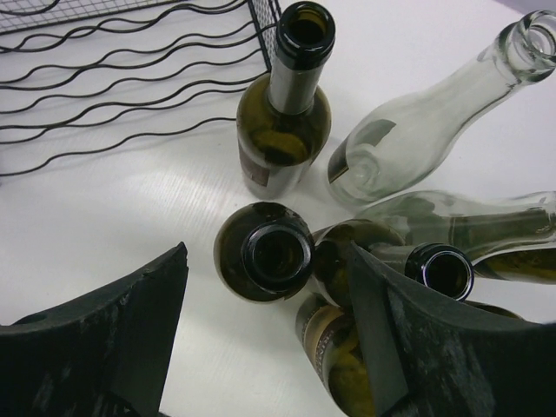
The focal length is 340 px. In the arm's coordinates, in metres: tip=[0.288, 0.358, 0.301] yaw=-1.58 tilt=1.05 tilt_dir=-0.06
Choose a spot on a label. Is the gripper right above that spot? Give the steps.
Label: pixel (259, 174)
Going straight down, the gripper lands at: (266, 255)
Offset right in the image ~ -0.002 m
Offset up in the image ~ 0.081 m
Image right, in the arm's axes = (cos(yaw), sin(yaw)) = (cos(-1.58), sin(-1.58)) = (-0.009, -1.000)
Image up, in the arm's axes = (-sin(yaw), cos(yaw)) = (1.000, -0.009)
Move = offset right * image right + offset up * image up = -0.002 * (-0.009, -1.000) + 0.081 * (1.000, -0.009) = (0.081, 0.001) m
New position = tip + move = (0.288, 0.358) + (0.081, 0.001) = (0.369, 0.359) m
Distance to move = sqrt(0.081**2 + 0.001**2) = 0.081 m
Lined up (within 0.02 m)? 0.081 >= 0.02, so no
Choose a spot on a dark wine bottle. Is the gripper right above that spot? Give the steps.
Dark wine bottle: pixel (327, 330)
Going straight down, the gripper lands at: (266, 255)
Offset right in the image ~ 0.054 m
Offset up in the image ~ -0.055 m
Image right, in the arm's axes = (cos(yaw), sin(yaw)) = (cos(-1.58), sin(-1.58)) = (-0.009, -1.000)
Image up, in the arm's axes = (-sin(yaw), cos(yaw)) = (1.000, -0.009)
Move = offset right * image right + offset up * image up = 0.054 * (-0.009, -1.000) + (-0.055) * (1.000, -0.009) = (-0.055, -0.054) m
New position = tip + move = (0.288, 0.358) + (-0.055, -0.054) = (0.233, 0.304) m
Distance to move = sqrt((-0.055)**2 + (-0.054)**2) = 0.077 m
Lined up (within 0.02 m)? 0.077 >= 0.02, so no
